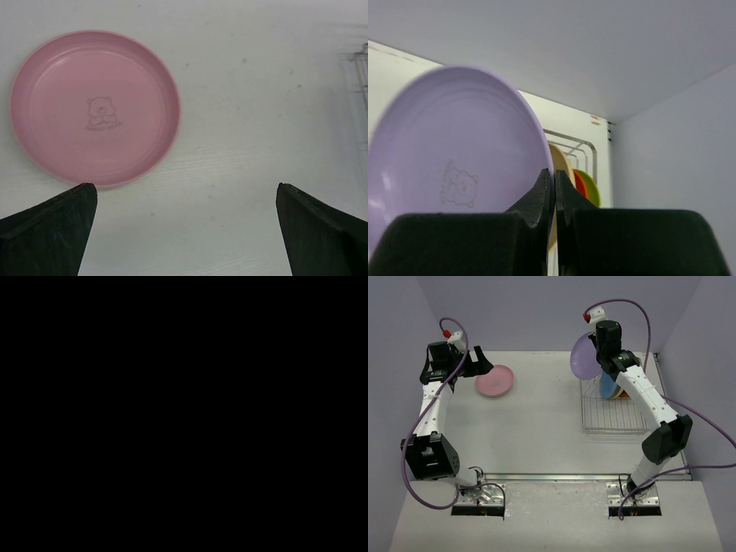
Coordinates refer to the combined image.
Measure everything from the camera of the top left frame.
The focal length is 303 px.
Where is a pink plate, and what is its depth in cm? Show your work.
Location: (95, 106)
Edges: (10, 108), (179, 108)
Size in the image = 179 − 10 = 169 px
True size ≈ 20.0 cm
Depth = focal length × true size / size in the image = 303 × 20.0 / 169 = 35.9 cm
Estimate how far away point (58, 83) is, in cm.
37.4
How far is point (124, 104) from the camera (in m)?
0.398
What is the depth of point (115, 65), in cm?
39.9
